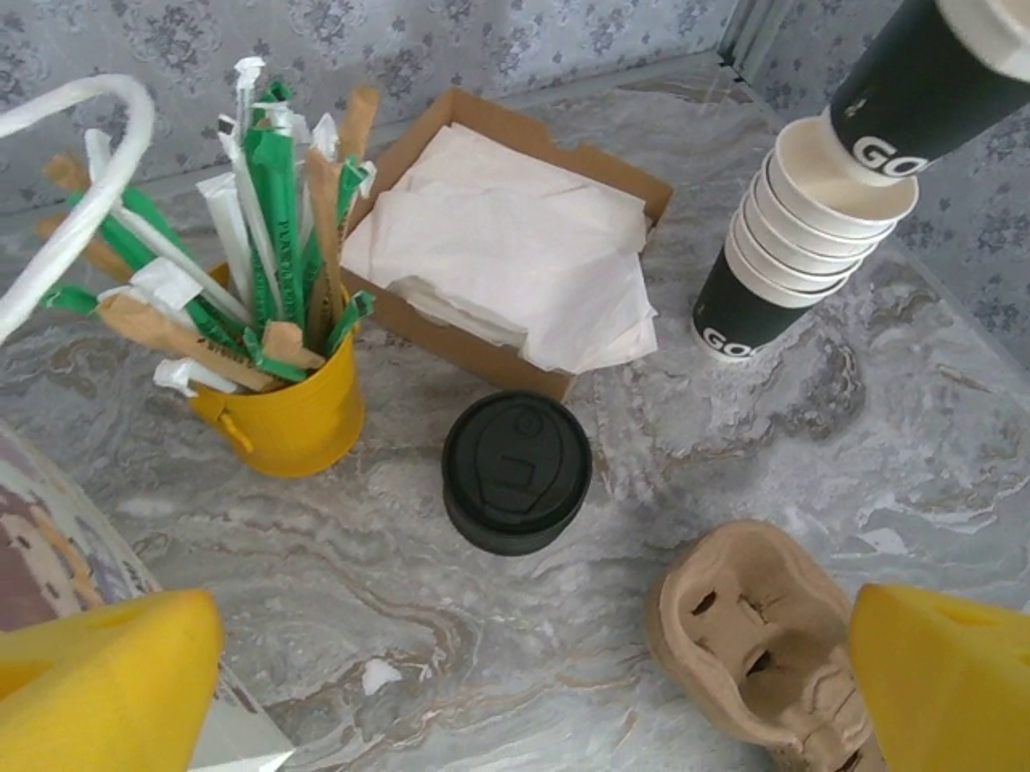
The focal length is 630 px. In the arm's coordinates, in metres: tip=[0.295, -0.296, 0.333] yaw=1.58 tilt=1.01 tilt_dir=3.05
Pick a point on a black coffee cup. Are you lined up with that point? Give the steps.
Black coffee cup: pixel (945, 71)
Going straight down, the gripper lands at: (440, 733)
Error right in the image ~ 0.191 m
Error up in the image ~ 0.245 m
Image right, in the arm's axes = (cos(yaw), sin(yaw)) = (cos(1.58), sin(1.58)) = (-0.009, 1.000)
Image up, in the arm's axes = (-sin(yaw), cos(yaw)) = (-1.000, -0.009)
Move = error right * image right + error up * image up = 0.191 * (-0.009, 1.000) + 0.245 * (-1.000, -0.009) = (-0.247, 0.189) m
New position = tip + move = (0.295, -0.296) + (-0.247, 0.189) = (0.048, -0.107) m
Length of the move = sqrt((-0.247)**2 + 0.189**2) = 0.311 m
Lined up (within 0.02 m)? 0.311 >= 0.02, so no
